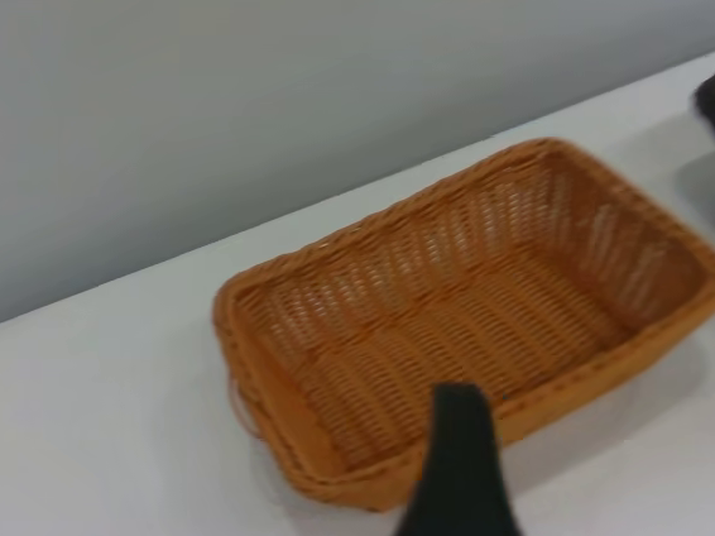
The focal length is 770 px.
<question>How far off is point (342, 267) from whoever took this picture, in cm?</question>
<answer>Approx. 56.9 cm</answer>
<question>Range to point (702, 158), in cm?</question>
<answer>Approx. 66.2 cm</answer>
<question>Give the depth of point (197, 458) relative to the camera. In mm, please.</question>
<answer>Approx. 545 mm</answer>
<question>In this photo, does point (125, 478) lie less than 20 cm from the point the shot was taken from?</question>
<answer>Nope</answer>
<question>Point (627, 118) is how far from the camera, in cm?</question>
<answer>Approx. 71.7 cm</answer>
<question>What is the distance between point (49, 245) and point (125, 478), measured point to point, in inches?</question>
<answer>Approx. 9.5 in</answer>
